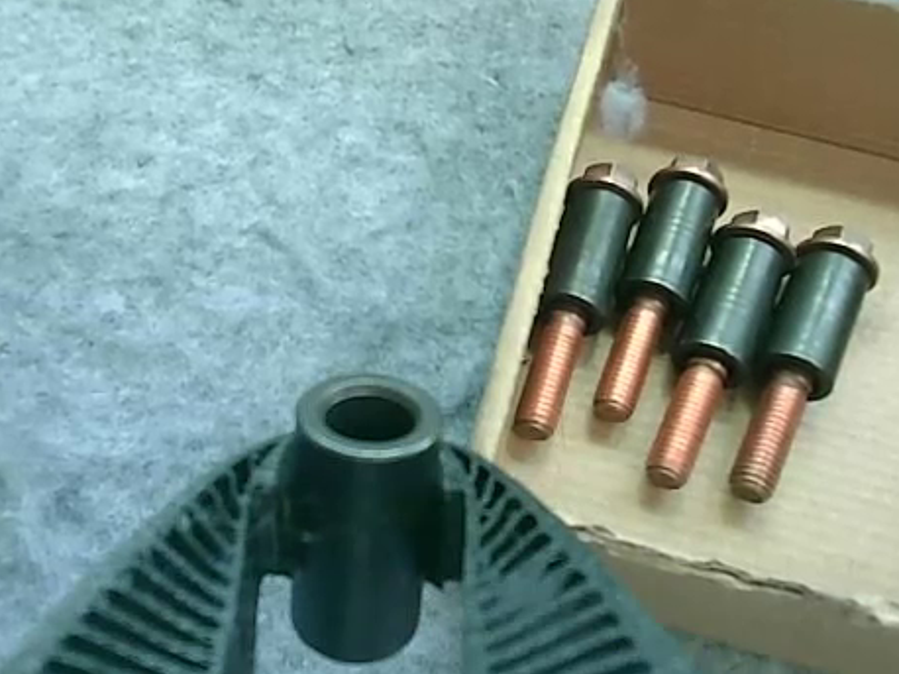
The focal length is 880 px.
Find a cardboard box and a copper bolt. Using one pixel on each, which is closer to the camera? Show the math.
Cardboard box: pixel (862, 114), depth ~ 24.7 cm
Copper bolt: pixel (560, 340), depth ~ 20.5 cm
Depths: 20.5 < 24.7
Closer: copper bolt
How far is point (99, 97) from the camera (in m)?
0.253
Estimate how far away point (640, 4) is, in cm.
23.8
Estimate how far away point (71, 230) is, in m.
0.228
